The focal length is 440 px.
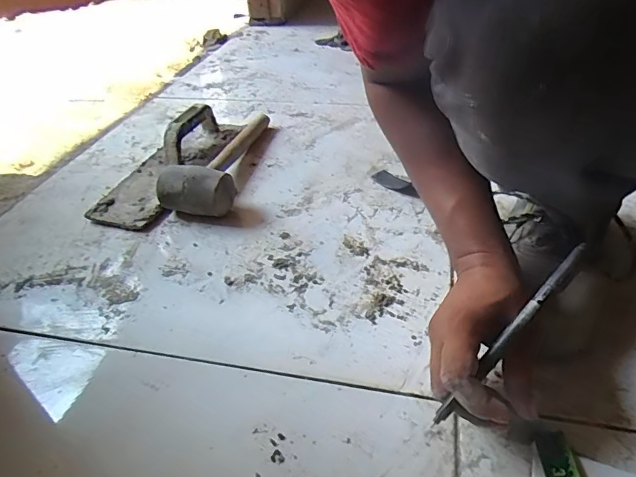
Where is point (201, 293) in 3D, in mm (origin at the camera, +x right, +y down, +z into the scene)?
(-126, 60, 481)

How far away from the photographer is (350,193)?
62.4 centimetres

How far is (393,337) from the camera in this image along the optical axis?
0.42m

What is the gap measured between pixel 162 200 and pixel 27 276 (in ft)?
0.58

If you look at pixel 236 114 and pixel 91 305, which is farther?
pixel 236 114

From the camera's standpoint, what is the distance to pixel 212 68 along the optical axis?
1.12 m

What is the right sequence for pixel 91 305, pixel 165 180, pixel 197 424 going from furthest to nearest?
1. pixel 165 180
2. pixel 91 305
3. pixel 197 424

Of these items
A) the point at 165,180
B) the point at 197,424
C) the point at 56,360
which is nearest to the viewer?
the point at 197,424

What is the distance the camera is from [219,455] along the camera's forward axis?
342 millimetres

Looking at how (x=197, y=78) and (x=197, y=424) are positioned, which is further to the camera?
(x=197, y=78)

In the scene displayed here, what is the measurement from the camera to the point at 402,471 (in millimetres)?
326

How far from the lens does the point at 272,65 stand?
3.633 feet

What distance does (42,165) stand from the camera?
35.49 inches

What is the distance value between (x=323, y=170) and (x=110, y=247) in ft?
1.04

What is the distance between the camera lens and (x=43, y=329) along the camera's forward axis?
0.45m

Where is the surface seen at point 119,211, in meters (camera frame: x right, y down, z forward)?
(-0.267, -0.037, 0.597)

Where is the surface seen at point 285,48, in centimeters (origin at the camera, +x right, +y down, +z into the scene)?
(-8.8, -51.3, 119.1)

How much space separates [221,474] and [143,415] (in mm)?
91

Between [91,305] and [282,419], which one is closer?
[282,419]

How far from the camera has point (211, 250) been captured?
538 millimetres

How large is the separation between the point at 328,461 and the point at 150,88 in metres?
1.19

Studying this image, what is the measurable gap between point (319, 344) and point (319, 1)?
3.763 ft

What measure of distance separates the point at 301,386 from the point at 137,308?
0.660 feet
